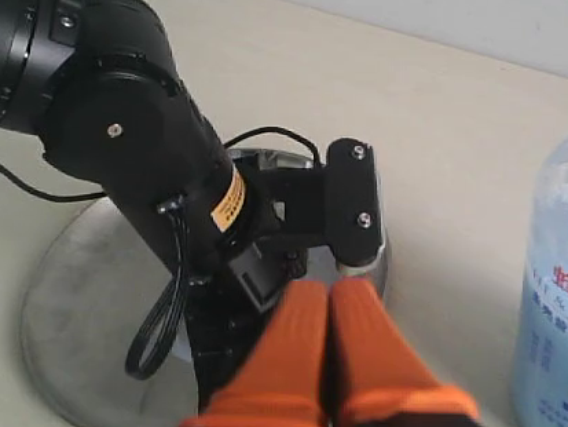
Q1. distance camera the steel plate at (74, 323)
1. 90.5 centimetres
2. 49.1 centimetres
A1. 2. 49.1 centimetres

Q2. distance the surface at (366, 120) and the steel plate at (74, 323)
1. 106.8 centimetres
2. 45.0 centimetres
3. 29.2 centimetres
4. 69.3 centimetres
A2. 3. 29.2 centimetres

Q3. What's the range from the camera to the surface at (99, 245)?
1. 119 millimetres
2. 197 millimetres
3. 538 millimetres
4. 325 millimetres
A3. 3. 538 millimetres

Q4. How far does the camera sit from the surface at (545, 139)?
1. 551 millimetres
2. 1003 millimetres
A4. 1. 551 millimetres

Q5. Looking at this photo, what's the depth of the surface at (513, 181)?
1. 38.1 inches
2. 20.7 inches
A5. 2. 20.7 inches

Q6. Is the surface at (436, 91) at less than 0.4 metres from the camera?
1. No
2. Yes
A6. 1. No

